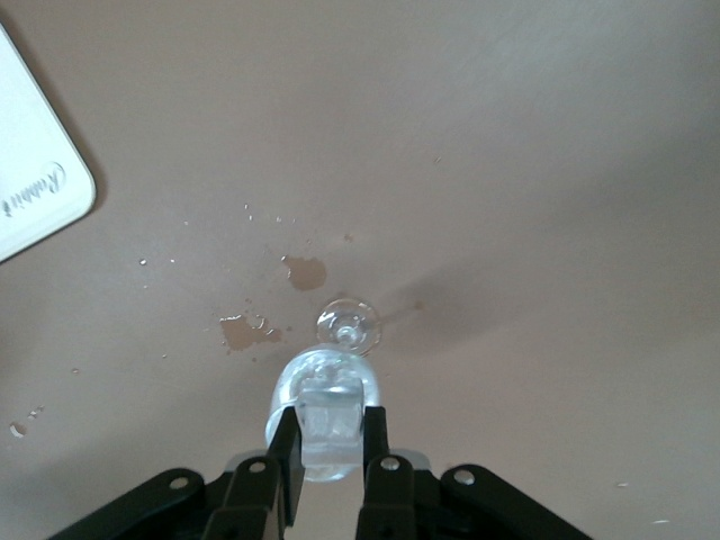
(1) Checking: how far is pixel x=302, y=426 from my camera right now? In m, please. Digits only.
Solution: 0.148
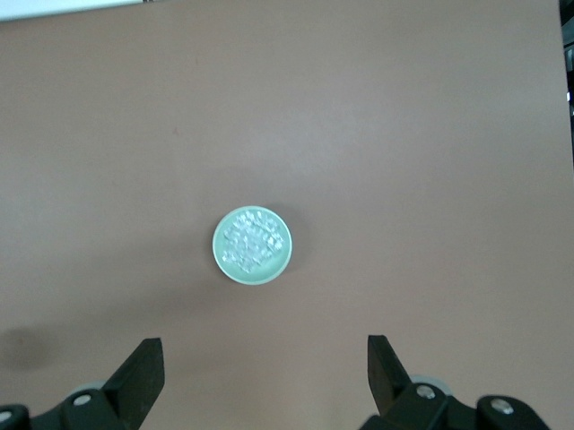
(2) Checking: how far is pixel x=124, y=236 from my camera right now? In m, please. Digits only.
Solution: 0.624
